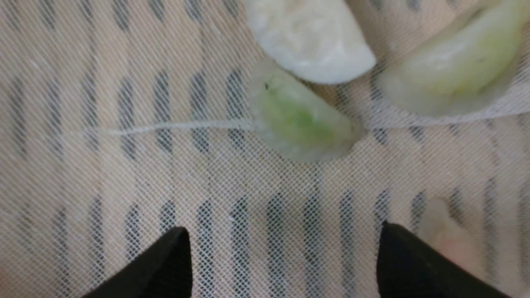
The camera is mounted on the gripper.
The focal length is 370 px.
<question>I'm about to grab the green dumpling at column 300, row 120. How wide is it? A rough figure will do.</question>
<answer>About 25 mm</answer>
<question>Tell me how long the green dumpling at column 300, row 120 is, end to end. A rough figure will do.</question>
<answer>About 41 mm</answer>
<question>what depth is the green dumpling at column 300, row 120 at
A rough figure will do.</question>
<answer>About 123 mm</answer>
